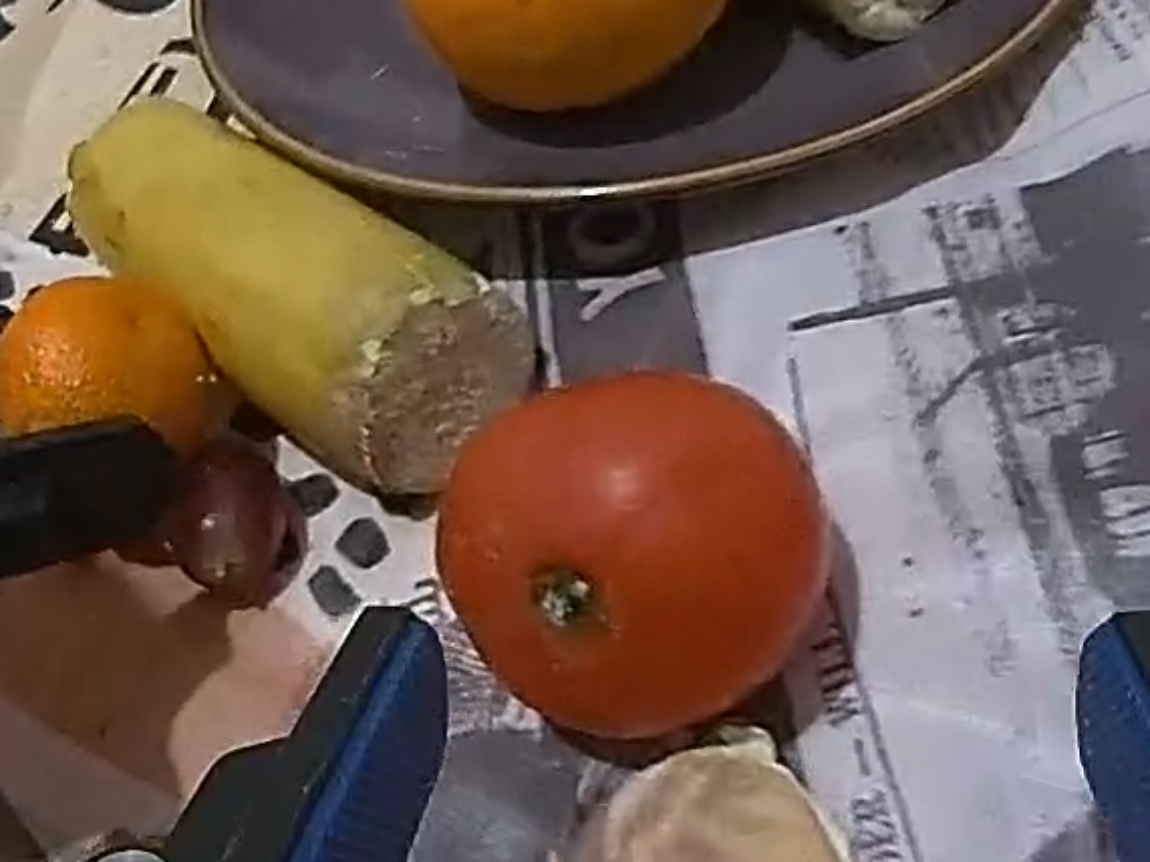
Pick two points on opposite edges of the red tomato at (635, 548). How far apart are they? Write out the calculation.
True size: about 4.5 cm
Edge pixels: (560, 388), (714, 714)
Apparent size = sqrt((714 - 560)^2 + (714 - 388)^2) = 361 px
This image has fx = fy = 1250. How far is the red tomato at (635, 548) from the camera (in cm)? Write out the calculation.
Depth = focal length * true size / apparent size = 1250 * 4.5 / 361 = 15.6 cm
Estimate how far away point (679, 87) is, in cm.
22.9
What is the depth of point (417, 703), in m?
0.102
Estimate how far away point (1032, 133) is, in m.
0.216
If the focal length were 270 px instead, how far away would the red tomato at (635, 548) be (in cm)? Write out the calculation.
Depth = focal length * true size / apparent size = 270 * 4.5 / 361 = 3.4 cm
